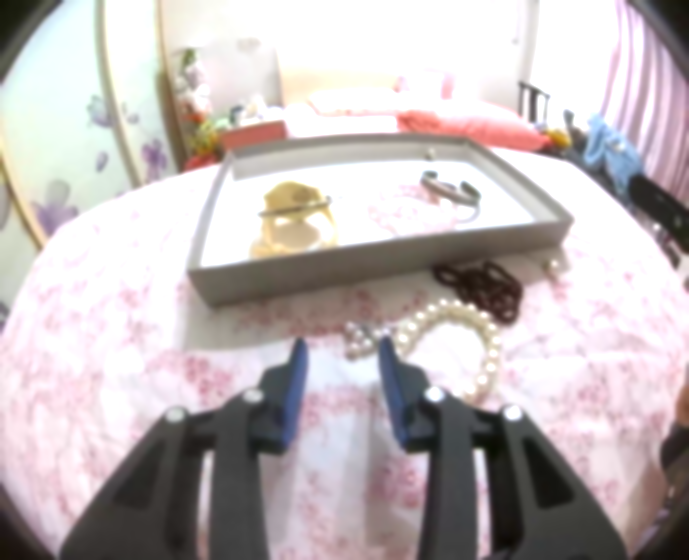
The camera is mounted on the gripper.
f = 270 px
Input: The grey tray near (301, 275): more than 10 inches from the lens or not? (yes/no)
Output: No.
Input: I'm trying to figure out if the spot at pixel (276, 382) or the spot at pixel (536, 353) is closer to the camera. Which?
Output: The spot at pixel (276, 382).
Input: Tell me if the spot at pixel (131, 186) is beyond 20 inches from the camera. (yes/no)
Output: Yes.
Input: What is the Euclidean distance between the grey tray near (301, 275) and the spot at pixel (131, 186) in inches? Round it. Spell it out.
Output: Sixty inches.
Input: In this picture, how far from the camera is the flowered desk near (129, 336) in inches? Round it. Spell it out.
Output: Six inches.
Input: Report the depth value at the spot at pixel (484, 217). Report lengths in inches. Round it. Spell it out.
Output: Nine inches.
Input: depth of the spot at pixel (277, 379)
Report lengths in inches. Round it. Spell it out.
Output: Three inches.
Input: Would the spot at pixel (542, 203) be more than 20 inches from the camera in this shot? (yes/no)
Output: No.
